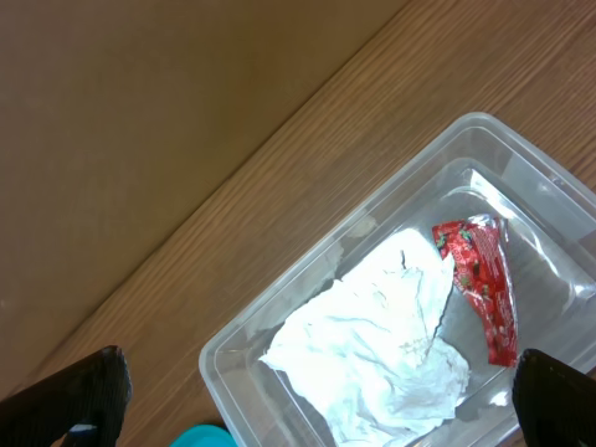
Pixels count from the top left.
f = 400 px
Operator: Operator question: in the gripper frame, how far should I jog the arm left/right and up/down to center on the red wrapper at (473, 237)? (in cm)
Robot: 13.9 centimeters to the right; 9.6 centimeters down
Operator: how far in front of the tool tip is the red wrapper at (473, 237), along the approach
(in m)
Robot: 0.259 meters
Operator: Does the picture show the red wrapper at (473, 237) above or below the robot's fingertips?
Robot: above
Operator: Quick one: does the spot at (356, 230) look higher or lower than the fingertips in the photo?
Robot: higher
